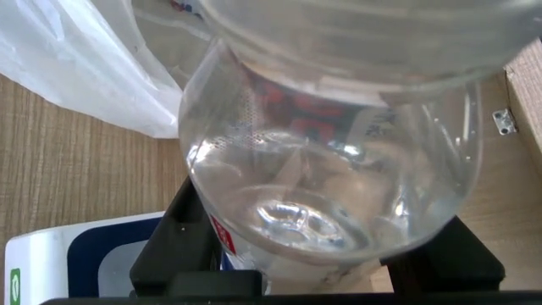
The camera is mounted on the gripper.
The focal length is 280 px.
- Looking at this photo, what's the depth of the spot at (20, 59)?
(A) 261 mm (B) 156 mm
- B
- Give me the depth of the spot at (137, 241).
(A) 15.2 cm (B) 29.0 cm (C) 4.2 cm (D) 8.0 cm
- A
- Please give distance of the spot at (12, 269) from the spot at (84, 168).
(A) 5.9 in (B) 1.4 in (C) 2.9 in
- C
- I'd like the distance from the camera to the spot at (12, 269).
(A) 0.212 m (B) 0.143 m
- B
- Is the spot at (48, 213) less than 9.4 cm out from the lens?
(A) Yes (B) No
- B
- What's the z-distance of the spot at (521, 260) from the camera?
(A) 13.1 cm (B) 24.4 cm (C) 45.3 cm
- B
